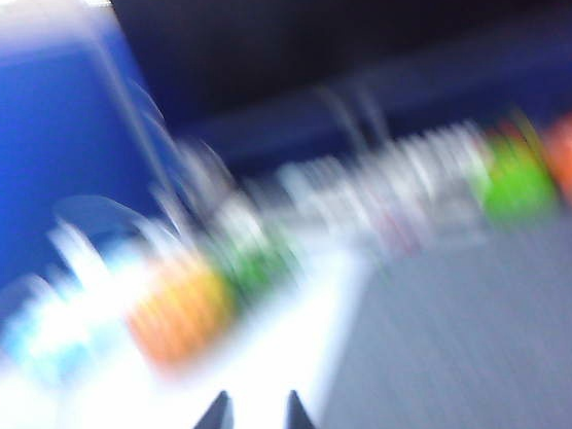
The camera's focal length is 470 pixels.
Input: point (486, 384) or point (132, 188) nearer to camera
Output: point (486, 384)
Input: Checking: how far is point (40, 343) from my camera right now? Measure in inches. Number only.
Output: 24.6
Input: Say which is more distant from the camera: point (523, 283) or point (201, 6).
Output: point (201, 6)
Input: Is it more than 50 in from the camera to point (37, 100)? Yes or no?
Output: No.
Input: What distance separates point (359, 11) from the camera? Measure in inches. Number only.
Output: 23.5
